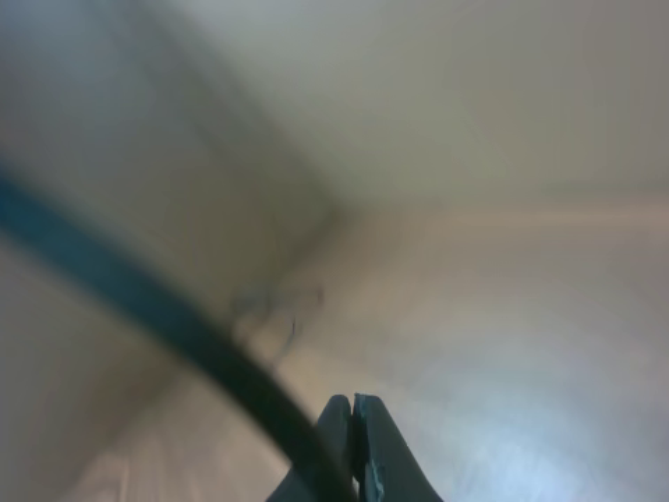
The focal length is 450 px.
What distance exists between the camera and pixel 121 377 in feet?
2.50

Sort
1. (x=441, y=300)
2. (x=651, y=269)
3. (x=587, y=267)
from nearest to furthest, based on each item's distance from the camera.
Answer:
(x=651, y=269) < (x=587, y=267) < (x=441, y=300)

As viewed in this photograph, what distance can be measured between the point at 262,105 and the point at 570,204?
0.55 meters

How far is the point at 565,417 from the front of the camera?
0.929 feet

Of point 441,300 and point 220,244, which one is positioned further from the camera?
point 220,244

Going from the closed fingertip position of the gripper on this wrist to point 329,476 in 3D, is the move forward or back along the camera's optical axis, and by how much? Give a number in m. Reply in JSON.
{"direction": "back", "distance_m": 0.034}

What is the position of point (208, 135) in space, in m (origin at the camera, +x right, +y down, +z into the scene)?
(-0.216, -0.198, 0.789)

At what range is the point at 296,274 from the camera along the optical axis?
811mm

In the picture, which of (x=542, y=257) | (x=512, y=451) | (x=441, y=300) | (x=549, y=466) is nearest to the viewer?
(x=549, y=466)

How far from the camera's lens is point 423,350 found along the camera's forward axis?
1.395ft

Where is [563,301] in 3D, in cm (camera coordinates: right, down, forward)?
(18.6, 4.1, 35.5)

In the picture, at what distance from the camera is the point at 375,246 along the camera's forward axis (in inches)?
26.67

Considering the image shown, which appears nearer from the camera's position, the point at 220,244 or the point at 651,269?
the point at 651,269

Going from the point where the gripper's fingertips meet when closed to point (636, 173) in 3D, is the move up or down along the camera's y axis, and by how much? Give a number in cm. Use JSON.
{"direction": "up", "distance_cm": 10.1}

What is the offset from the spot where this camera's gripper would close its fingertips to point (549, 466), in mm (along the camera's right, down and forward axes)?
(126, 97, 172)

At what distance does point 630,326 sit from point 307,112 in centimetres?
54.9

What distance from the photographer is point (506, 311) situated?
0.39 m

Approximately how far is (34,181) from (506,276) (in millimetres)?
676

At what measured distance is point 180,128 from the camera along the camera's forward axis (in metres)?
0.77

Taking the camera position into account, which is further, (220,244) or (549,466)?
(220,244)

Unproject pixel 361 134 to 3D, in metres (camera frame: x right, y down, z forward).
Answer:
(0.040, -0.167, 0.646)

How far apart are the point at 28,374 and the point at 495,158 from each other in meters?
0.73

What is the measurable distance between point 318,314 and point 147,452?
1.037 ft

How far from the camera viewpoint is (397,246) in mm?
628

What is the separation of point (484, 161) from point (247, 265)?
0.48 meters

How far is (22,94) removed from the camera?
67.4cm

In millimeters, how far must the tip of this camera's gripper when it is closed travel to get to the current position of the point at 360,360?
395
